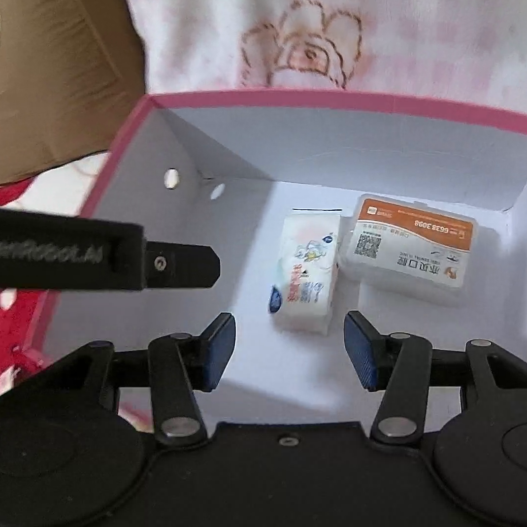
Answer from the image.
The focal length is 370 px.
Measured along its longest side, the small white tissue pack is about 3.4 inches.
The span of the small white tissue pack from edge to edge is 1.6 inches.
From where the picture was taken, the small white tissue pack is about 9.7 inches away.
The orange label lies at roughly 9.1 inches from the camera.
